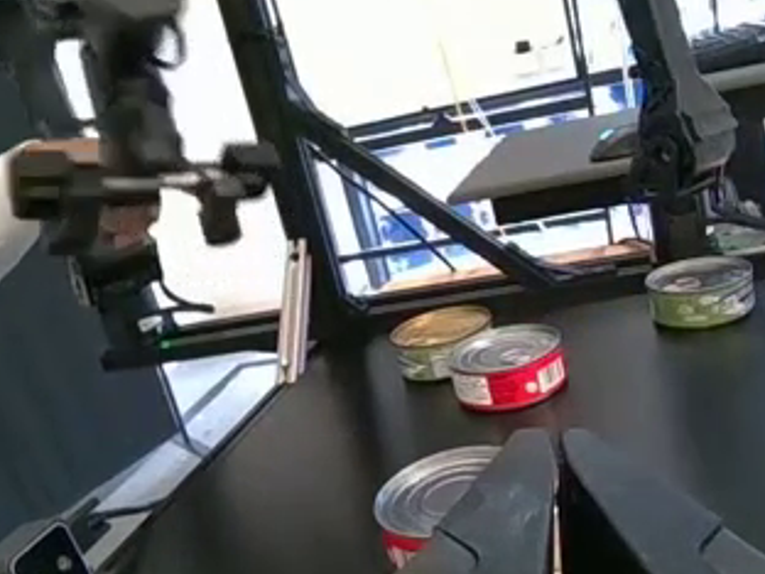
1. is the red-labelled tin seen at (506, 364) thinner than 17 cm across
Yep
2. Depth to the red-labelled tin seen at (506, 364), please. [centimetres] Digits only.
55.8
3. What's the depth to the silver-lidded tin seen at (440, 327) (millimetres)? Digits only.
673
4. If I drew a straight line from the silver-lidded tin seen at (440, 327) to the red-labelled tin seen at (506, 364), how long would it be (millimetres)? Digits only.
130
